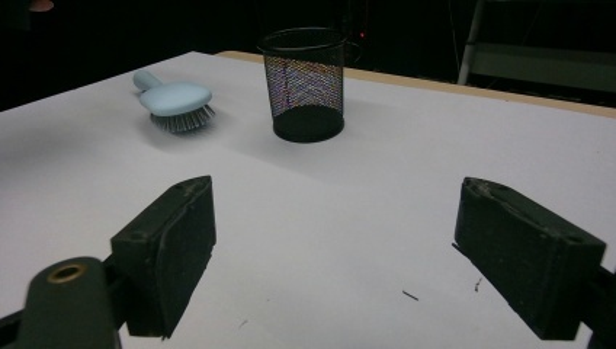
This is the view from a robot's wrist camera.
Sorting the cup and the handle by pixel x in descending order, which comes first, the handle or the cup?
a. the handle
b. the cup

b

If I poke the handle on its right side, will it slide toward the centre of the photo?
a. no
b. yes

a

